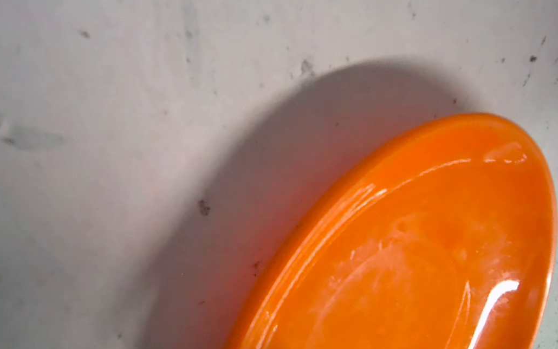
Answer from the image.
Depth comparison between the surface at [433, 228] and the surface at [111, 177]: which is farther?
surface at [433, 228]

Checking: how far is the surface at [310, 270] from my camera right now, in millimetres? Leave out the unit.
88

Work out how far the surface at [140, 53] is from the camera's viewpoint. (in millimetres) Leave out the unit.
66

How far into the scene is the surface at [292, 36], counting from the camera, in millimetres? Leave out the unit.
83

which one closer to camera, the surface at [176, 173] or the surface at [391, 36]?
surface at [176, 173]

